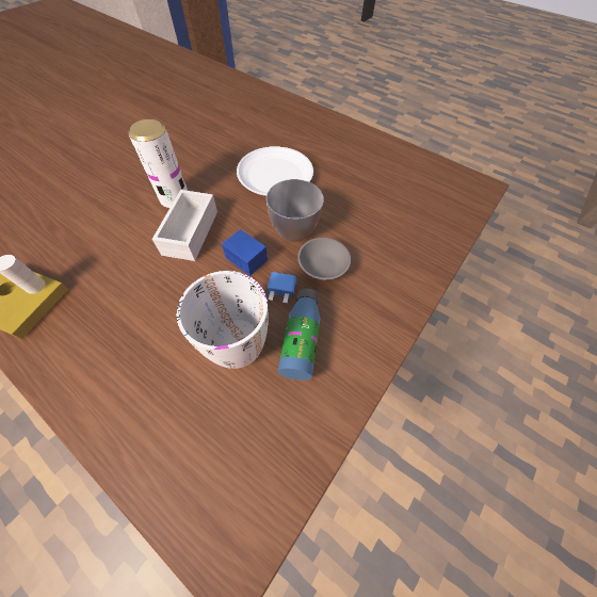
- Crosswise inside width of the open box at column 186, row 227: 4.7 centimetres
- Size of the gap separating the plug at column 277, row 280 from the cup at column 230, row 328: 3.5 centimetres
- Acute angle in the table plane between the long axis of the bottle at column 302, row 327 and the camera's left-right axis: 81°
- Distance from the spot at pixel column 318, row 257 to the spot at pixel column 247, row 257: 11.6 centimetres
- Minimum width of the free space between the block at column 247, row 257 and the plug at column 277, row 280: 2.8 centimetres
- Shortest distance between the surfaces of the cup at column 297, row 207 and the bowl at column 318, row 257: 1.3 centimetres
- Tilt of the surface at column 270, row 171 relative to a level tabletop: 0°
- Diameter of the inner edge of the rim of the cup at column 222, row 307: 9.1 centimetres
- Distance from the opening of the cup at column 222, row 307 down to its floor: 9.9 centimetres
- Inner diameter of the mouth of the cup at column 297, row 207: 8.6 centimetres
